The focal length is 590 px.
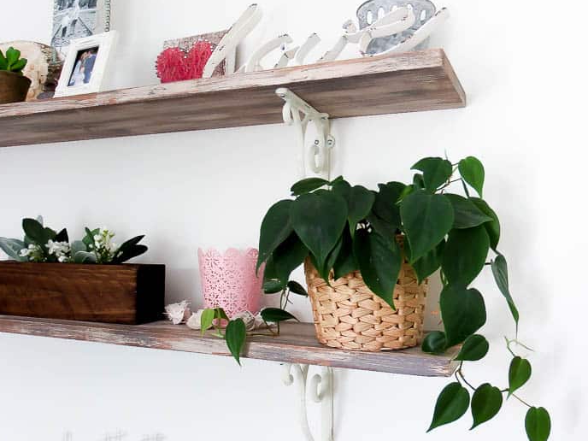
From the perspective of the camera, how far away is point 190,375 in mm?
1092

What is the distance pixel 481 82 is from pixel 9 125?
0.83 meters

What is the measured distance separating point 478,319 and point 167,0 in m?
0.85

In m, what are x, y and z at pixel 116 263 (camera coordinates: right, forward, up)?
(-0.30, 1.00, -0.07)

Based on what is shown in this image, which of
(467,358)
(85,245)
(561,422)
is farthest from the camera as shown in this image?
(85,245)

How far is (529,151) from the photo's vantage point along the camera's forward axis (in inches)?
34.8

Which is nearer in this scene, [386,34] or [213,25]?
[386,34]

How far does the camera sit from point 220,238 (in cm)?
107

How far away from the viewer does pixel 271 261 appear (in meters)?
0.76

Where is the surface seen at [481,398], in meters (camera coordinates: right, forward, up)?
(0.23, 0.74, -0.22)

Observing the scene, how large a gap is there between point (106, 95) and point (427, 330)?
616mm

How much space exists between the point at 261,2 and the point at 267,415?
0.74m

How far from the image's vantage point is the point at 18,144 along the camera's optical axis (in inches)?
50.4

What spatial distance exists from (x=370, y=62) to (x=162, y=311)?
1.81 ft

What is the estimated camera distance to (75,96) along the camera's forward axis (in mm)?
946

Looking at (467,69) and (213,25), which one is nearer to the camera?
(467,69)

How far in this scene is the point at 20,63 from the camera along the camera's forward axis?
108cm

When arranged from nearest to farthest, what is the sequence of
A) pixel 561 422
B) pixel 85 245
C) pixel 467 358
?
pixel 467 358 → pixel 561 422 → pixel 85 245

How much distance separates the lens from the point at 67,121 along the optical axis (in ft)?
3.47

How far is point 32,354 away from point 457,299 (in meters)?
0.96

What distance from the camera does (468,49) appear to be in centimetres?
92

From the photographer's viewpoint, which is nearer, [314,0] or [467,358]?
[467,358]

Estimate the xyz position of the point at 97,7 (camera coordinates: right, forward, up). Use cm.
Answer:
(-37, 111, 41)
